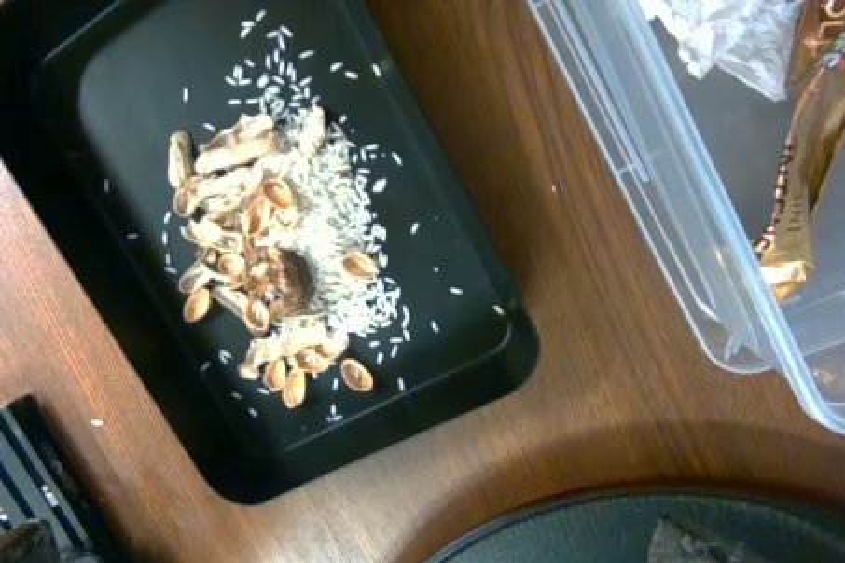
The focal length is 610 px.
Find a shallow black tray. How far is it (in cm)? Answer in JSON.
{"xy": [79, 71], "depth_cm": 31.4}
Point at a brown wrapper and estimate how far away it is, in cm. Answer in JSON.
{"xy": [816, 58], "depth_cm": 23.4}
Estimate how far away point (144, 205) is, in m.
0.33
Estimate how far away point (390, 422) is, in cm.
32.8
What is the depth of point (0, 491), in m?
0.37
